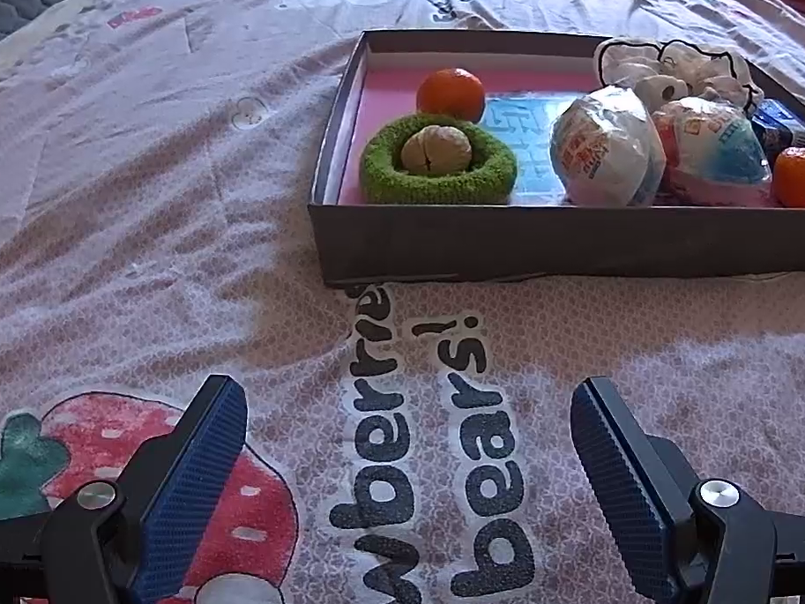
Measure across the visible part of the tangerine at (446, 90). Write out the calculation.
Actual span ≈ 3.6 cm
Edges: (419, 86), (485, 98)
Span in the image = √((485 - 419)² + (98 - 86)²) = 67 px
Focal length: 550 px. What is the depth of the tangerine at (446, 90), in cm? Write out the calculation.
Depth = focal length × actual span / span in the image = 550 × 3.6 / 67 = 29.6 cm
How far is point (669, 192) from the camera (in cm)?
24.9
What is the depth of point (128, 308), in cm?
19.6
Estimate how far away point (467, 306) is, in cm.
20.1
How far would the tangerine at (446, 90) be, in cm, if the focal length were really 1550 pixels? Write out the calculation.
Depth = focal length × actual span / span in the image = 1550 × 3.6 / 67 = 83.3 cm
